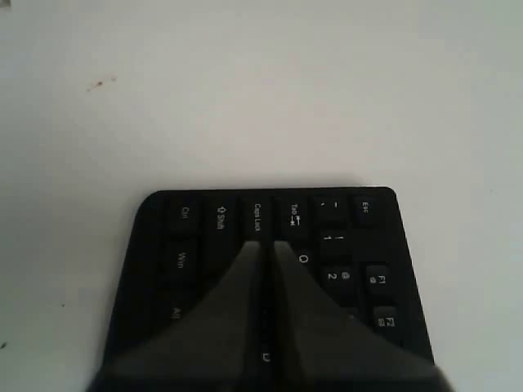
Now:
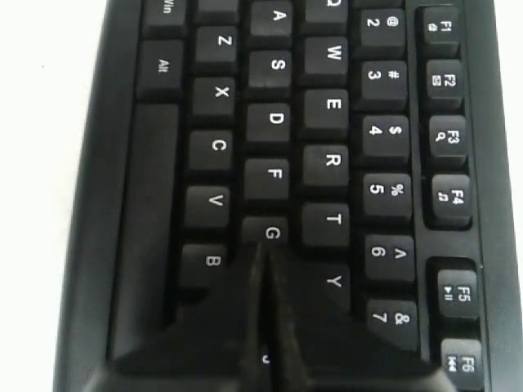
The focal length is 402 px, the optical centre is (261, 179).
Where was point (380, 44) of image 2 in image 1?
[339, 292]
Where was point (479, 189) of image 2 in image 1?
out of view
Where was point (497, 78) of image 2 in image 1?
[422, 317]
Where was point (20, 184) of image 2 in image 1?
out of view
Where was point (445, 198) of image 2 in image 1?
out of view
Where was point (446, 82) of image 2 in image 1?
[389, 323]
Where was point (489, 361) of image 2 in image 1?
out of view
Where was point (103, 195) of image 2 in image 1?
out of view
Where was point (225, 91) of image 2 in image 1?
hidden
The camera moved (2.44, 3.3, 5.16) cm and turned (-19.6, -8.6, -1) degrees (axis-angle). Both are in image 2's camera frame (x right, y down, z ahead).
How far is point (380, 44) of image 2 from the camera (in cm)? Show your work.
In image 1: (339, 292)
Lens distortion: small
With the camera's turn undone = (339, 292) rotated by (19.6, 8.6, 1) degrees = (400, 155)
Shift in y = 155 - 44 = 111 px
Pixels from centre = 155 - 179 = -24 px
Depth = (focal length × move down - pixels from centre × move ahead) / shift = (402 × 3.3 - (-24) × 5.16) / 111 = (1326.6 - (-123.84)) / 111 = 1450.44 / 111 = 13.1 cm
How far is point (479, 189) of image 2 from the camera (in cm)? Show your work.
In image 1: out of view, so can't triangulate
Depth ≈ 12.4 cm
